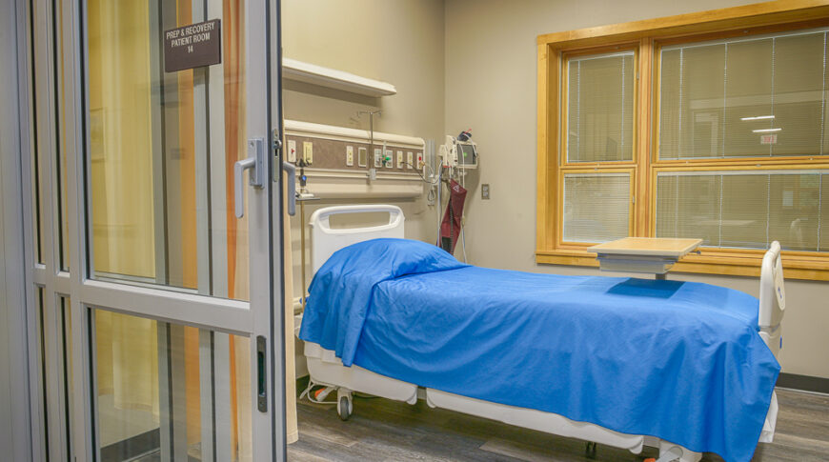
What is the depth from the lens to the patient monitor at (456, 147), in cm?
416.0
